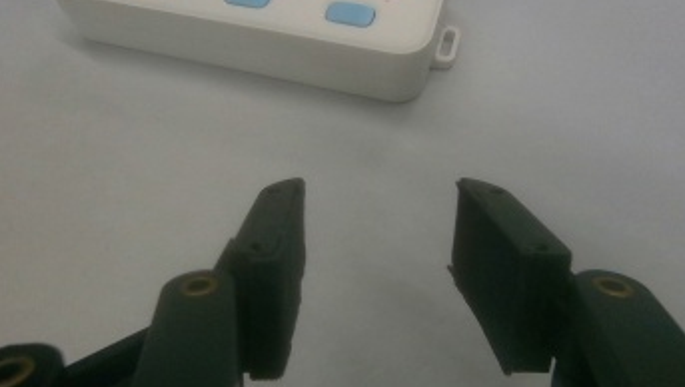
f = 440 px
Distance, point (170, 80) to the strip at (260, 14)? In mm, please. They're about 54 mm apart.
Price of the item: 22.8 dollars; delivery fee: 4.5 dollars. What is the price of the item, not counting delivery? 22.8 dollars
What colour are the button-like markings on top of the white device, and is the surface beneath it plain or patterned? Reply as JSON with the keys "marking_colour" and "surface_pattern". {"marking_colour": "blue", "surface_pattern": "plain"}
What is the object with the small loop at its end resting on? A pale, flat surface
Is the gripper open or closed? The gripper is open.
